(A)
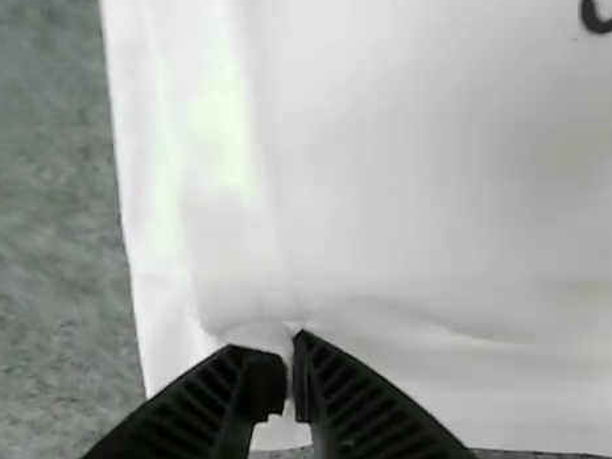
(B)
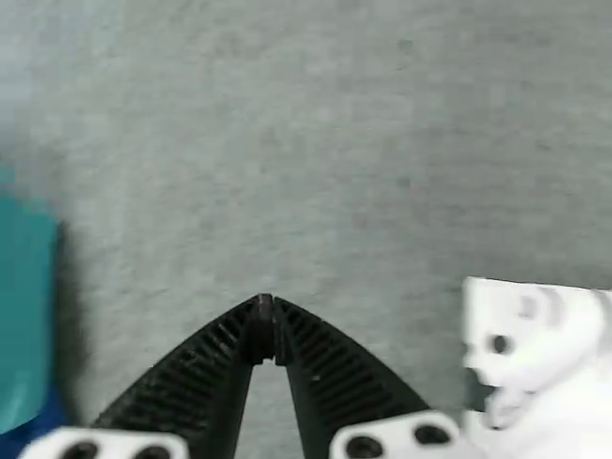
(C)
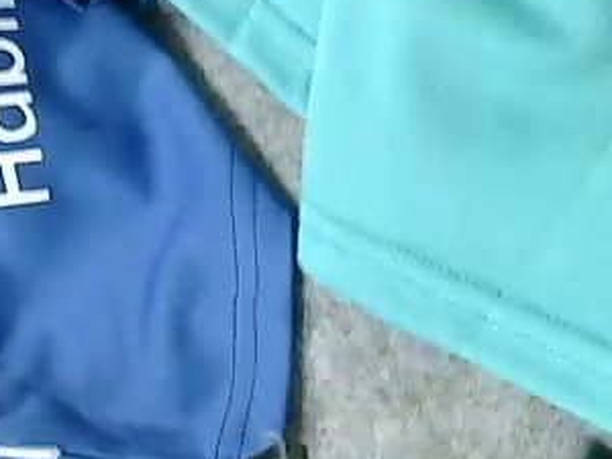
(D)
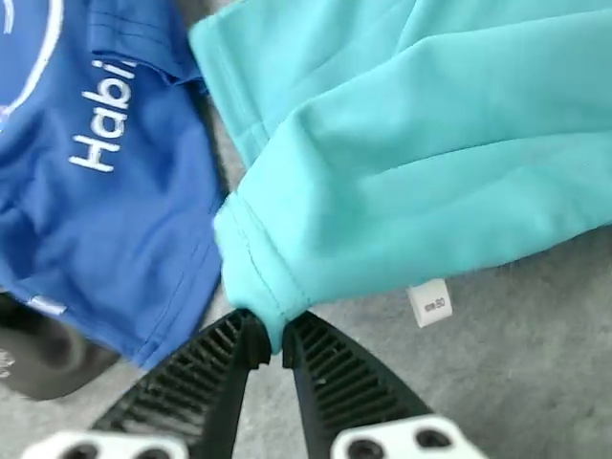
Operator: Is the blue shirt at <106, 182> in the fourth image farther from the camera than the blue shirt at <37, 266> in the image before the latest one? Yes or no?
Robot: no
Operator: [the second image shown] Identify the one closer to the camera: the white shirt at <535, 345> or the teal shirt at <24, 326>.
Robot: teal shirt
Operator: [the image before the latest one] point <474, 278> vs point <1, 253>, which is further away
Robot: point <1, 253>
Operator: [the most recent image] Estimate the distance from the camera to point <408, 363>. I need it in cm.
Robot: 20.9
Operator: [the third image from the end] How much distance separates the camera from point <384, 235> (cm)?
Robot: 24.3
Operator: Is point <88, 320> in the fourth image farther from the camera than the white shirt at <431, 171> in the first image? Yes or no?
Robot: yes
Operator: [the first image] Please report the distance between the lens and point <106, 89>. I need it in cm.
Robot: 10.4
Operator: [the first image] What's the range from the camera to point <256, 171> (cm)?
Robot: 11.3
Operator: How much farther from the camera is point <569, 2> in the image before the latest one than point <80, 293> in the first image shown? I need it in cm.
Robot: 9.1
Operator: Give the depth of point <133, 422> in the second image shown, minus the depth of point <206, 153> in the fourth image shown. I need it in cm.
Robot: -15.0
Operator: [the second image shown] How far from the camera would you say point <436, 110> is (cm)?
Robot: 25.2
